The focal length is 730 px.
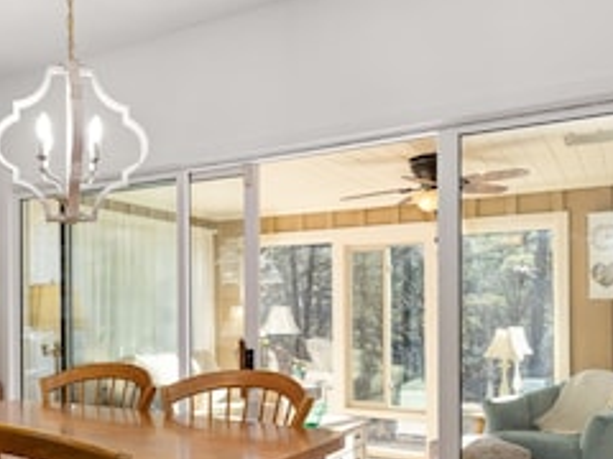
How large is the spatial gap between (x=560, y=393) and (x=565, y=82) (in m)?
1.15

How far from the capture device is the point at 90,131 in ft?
7.04

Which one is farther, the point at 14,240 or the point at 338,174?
the point at 338,174

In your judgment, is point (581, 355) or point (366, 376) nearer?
point (581, 355)

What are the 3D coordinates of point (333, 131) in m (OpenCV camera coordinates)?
(0.09, -0.41, 3.36)

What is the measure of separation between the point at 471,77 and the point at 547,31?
0.96ft

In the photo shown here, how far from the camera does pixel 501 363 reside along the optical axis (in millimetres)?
3081

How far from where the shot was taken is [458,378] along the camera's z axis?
309 cm

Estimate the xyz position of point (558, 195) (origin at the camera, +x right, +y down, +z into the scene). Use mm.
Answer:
(913, -108, 3059)

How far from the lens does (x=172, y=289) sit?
148 inches

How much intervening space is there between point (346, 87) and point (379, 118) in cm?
22

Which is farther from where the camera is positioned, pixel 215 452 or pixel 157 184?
pixel 157 184

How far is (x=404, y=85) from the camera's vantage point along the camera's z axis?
3.26m

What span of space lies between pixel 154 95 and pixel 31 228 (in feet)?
3.83

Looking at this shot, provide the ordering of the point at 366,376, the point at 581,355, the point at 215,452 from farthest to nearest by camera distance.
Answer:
the point at 366,376
the point at 581,355
the point at 215,452

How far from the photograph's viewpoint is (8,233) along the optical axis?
4.20 m

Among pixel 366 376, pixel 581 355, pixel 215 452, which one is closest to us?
pixel 215 452

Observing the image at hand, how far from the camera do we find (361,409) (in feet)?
22.1

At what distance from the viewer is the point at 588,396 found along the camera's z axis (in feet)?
9.63

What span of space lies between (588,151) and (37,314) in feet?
9.57

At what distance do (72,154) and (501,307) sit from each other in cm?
183

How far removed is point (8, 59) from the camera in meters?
4.06

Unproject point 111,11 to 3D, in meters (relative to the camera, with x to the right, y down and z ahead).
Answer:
(-0.95, -1.03, 3.52)
